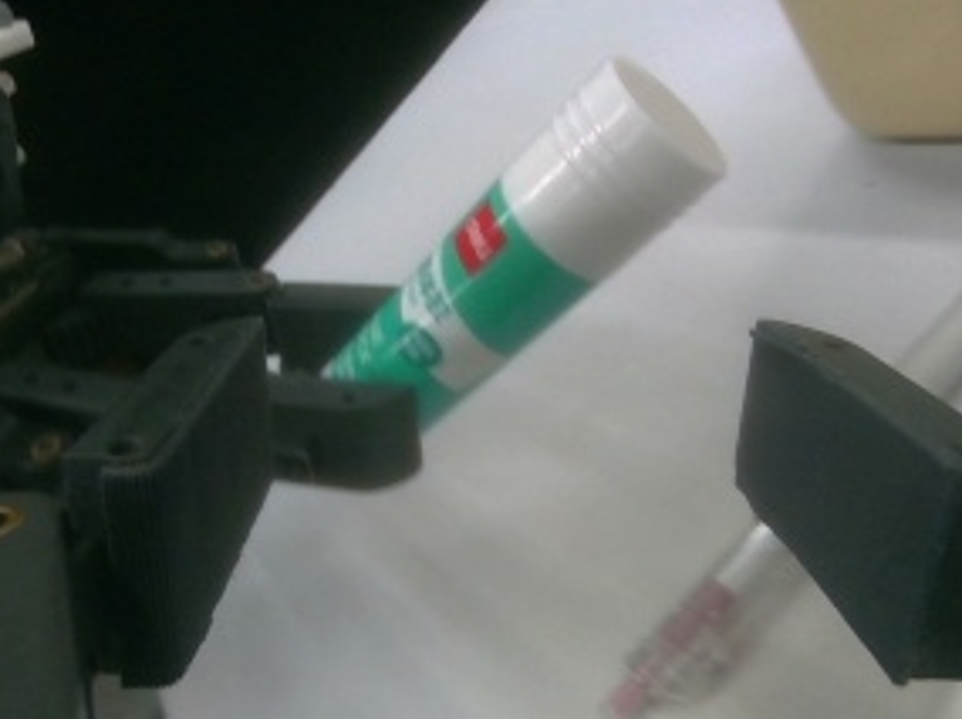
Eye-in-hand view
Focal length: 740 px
Give your best guess for how wide the glue stick is. Use meters.
approx. 0.023m
Estimate the physical length of the glue stick from the picture. Use meters.
approx. 0.069m
